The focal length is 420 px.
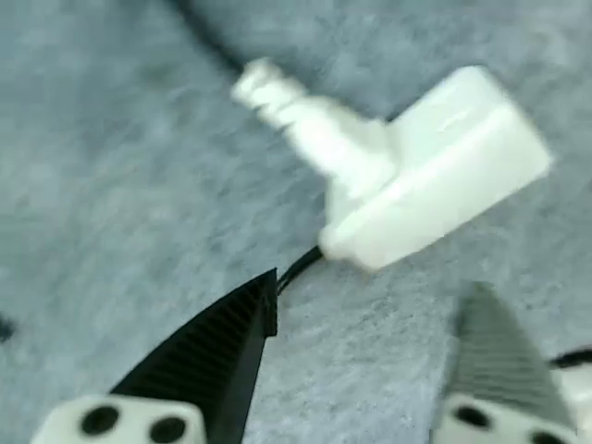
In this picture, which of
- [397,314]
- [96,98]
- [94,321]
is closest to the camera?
[96,98]

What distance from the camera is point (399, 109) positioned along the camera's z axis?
109 millimetres

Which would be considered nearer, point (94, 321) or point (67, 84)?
point (67, 84)

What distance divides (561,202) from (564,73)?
1.86 inches

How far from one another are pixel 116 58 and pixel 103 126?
1.6cm

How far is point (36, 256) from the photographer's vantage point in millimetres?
117

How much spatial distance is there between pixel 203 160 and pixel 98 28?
0.036 metres

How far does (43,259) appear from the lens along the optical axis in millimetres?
118

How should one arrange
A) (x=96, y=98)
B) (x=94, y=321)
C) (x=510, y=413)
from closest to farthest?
1. (x=510, y=413)
2. (x=96, y=98)
3. (x=94, y=321)

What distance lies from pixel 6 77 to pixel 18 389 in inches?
4.55

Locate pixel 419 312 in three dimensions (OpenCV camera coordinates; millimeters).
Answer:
(49, 35, 165)

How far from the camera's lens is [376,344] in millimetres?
173

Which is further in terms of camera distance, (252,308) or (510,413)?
(252,308)

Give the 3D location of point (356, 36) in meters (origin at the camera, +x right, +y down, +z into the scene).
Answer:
(0.014, -0.043, 0.096)

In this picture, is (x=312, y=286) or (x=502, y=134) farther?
(x=312, y=286)

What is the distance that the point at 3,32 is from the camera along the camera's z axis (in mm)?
84

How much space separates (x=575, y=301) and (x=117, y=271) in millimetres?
182

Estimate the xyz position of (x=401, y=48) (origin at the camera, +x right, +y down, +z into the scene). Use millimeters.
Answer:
(25, -41, 100)

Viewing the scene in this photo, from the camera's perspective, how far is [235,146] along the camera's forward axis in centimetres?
10.7

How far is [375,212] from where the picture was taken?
96mm

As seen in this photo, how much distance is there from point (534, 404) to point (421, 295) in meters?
0.082

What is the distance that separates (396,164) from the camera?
0.094m

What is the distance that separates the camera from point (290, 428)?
0.666 ft
